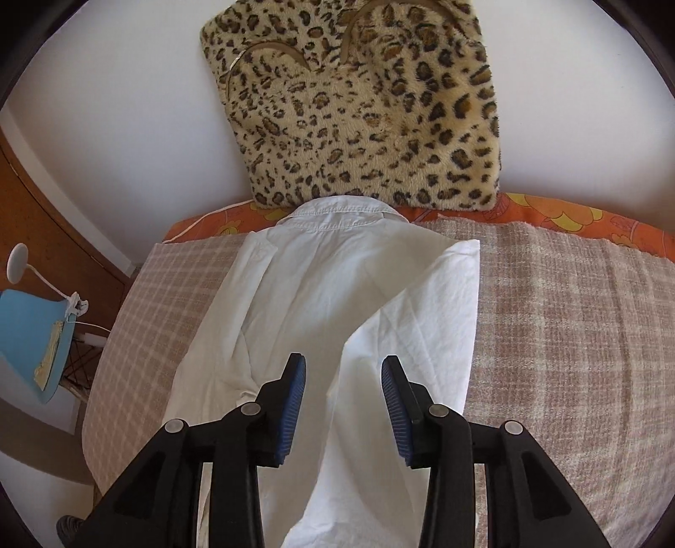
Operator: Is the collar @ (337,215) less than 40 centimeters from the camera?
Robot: Yes.
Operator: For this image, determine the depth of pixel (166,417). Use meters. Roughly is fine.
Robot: Close to 0.22 meters.
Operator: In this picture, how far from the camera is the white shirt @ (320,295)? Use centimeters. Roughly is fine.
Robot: Estimated at 25 centimeters.
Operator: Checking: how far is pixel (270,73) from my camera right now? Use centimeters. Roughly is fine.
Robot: 24 centimeters, roughly.
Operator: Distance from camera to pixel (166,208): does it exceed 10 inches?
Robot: Yes.
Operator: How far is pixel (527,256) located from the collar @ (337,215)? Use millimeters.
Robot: It's about 216 millimeters.
